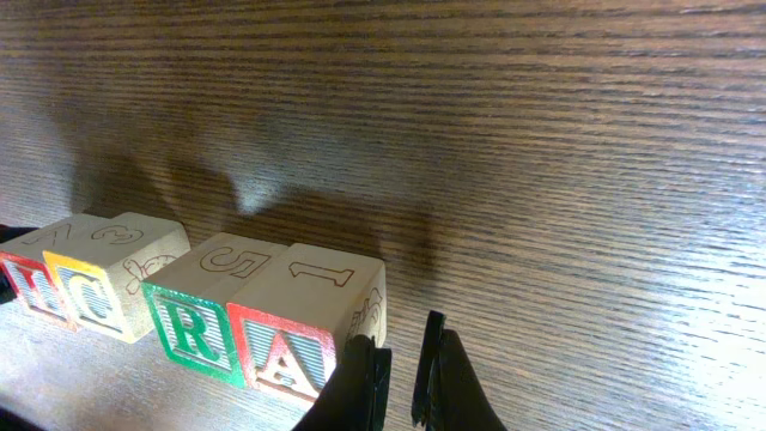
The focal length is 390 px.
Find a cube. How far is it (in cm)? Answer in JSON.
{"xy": [189, 291], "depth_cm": 10.1}
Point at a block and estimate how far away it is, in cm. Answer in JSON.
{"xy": [99, 265], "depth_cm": 11.4}
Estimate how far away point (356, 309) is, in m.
0.10
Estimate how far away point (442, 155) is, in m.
0.09
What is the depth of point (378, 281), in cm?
10.6
